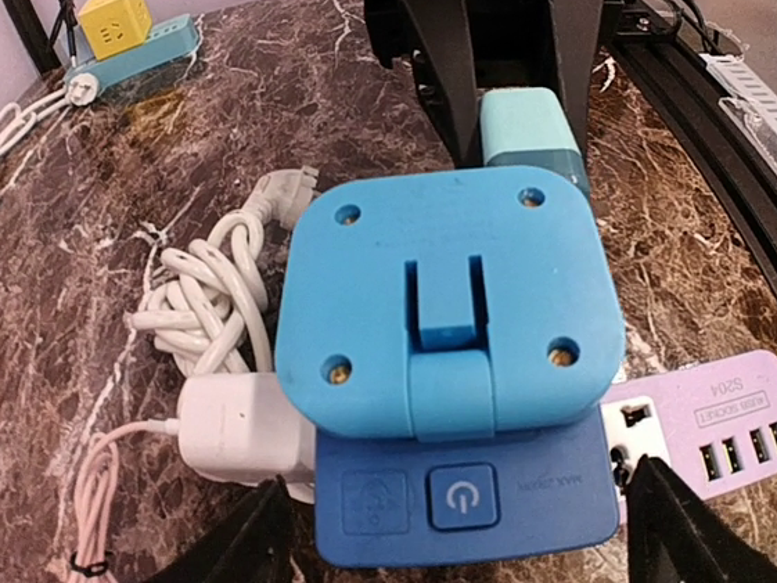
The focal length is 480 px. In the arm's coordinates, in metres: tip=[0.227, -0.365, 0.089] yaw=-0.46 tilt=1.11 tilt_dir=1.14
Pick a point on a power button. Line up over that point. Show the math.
Power button: at (463, 492)
Where the gripper would land: (443, 504)
Gap right in the image ≈ 0.004 m
Gap up in the image ≈ 0.000 m
Image right, in the arm's axes = (cos(yaw), sin(yaw)) = (cos(-0.46), sin(-0.46)) = (0.896, -0.444)
Image up, in the arm's axes = (-sin(yaw), cos(yaw)) = (0.444, 0.896)
Move = gap right × image right + gap up × image up = 0.004 × (0.896, -0.444) + 0.000 × (0.444, 0.896) = (0.004, -0.002) m
New position = tip + move = (0.227, -0.365) + (0.004, -0.002) = (0.231, -0.367) m
Distance to move = √(0.004² + (-0.002)²) = 0.004 m
Lined up before the move (within 0.02 m)? 0.004 < 0.02, so yes
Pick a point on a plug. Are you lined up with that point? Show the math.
Plug: at (244, 434)
Where the gripper would land: (443, 504)
Gap right in the image ≈ -0.048 m
Gap up in the image ≈ 0.016 m
Image right, in the arm's axes = (cos(yaw), sin(yaw)) = (cos(-0.46), sin(-0.46)) = (0.896, -0.444)
Image up, in the arm's axes = (-sin(yaw), cos(yaw)) = (0.444, 0.896)
Move = gap right × image right + gap up × image up = -0.048 × (0.896, -0.444) + 0.016 × (0.444, 0.896) = (-0.036, 0.036) m
New position = tip + move = (0.227, -0.365) + (-0.036, 0.036) = (0.191, -0.329) m
Distance to move = √((-0.036)² + 0.036²) = 0.051 m
Lined up (within 0.02 m)? 0.051 ≥ 0.02, so no
